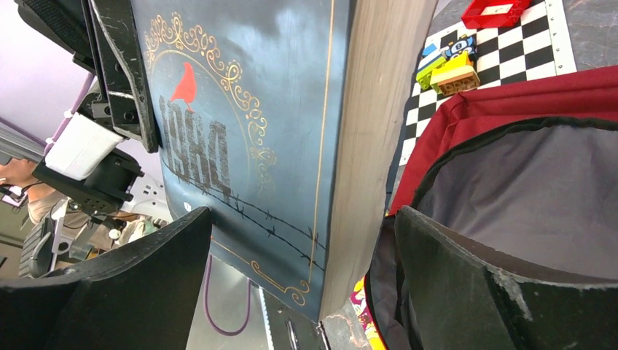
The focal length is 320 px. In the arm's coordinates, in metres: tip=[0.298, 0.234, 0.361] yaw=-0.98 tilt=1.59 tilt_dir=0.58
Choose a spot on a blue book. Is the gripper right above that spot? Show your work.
Blue book: pixel (280, 106)
Going straight down, the gripper lands at: (304, 211)
Offset right in the picture ≈ 0.042 m, ignoring height (the point only appears left of the landing spot because of the viewpoint)
Offset up in the picture ≈ -0.011 m, ignoring height (the point only appears above the landing spot because of the viewpoint)
Picture right, in the arm's axes = (cos(yaw), sin(yaw)) = (cos(-0.98), sin(-0.98)) = (0.557, -0.830)
Picture up, in the arm's axes = (-sin(yaw), cos(yaw)) = (0.830, 0.557)
Move = offset right · picture right + offset up · picture up = 0.042 · (0.557, -0.830) + (-0.011) · (0.830, 0.557) = (0.014, -0.041) m
Target = tip + move = (0.298, 0.234) + (0.014, -0.041) = (0.312, 0.193) m
Length of the move = √(0.014² + (-0.041)²) = 0.043 m
Lined up (within 0.02 m)? 0.043 ≥ 0.02, so no
